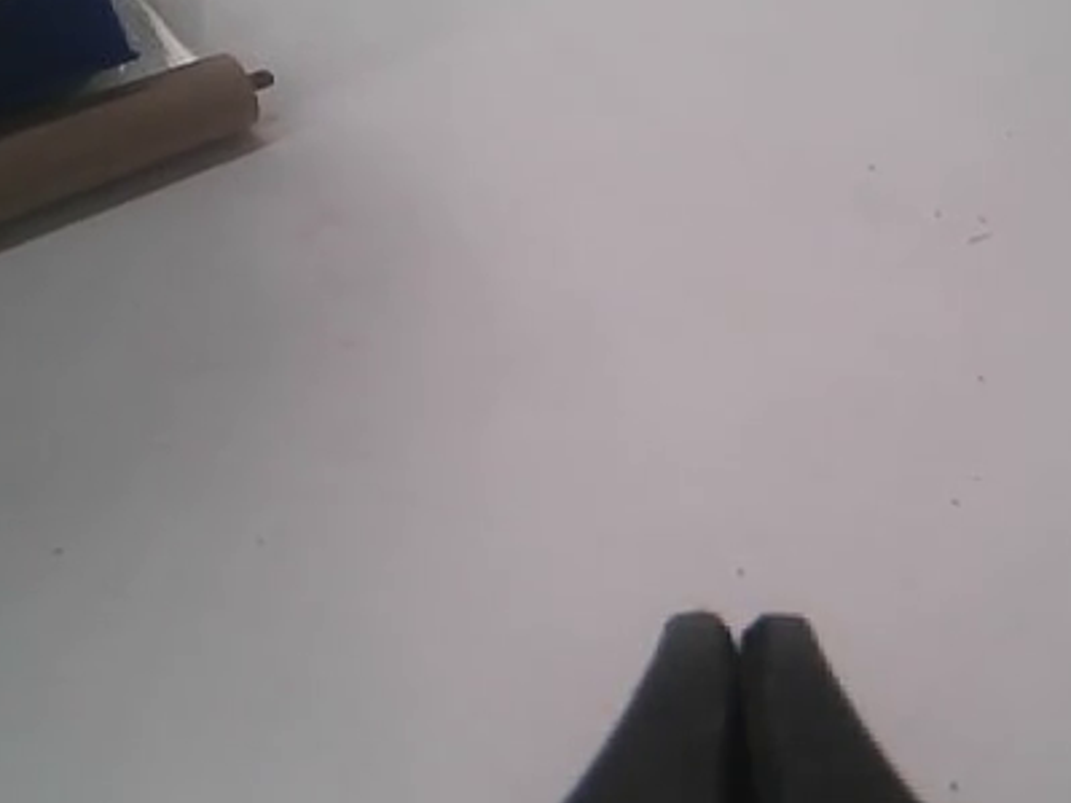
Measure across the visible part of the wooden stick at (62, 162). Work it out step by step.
Physical size ≈ 2.3 cm
Opposite edges: (45, 116), (74, 191)
Size in the image = √((74 − 45)² + (191 − 116)²) = 80 px
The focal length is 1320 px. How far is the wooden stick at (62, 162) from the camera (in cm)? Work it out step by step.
Depth = focal length × physical size / size in the image = 1320 × 2.3 / 80 = 37.9 cm
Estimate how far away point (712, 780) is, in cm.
8.8
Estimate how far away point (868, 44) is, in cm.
53.6
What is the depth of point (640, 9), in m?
0.523
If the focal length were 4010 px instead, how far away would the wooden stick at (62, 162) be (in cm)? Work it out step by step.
Depth = focal length × physical size / size in the image = 4010 × 2.3 / 80 = 115.3 cm
